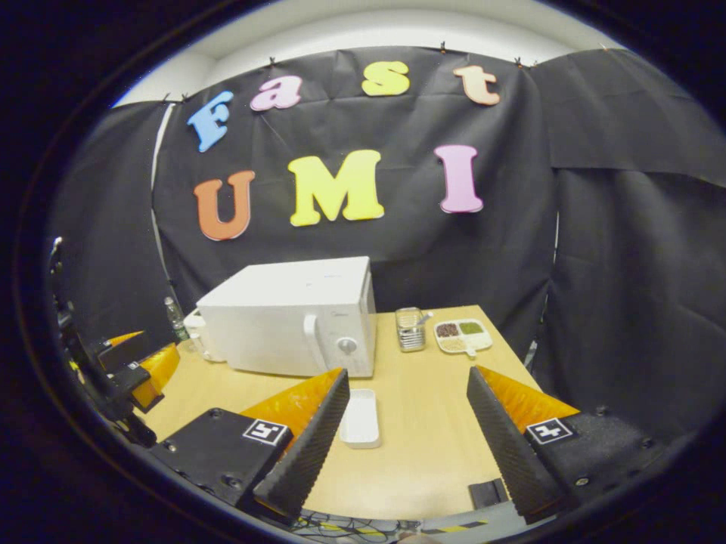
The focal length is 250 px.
Give me the depth of the divided tray. Use cm.
68.7 cm

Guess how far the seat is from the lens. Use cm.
seat not visible

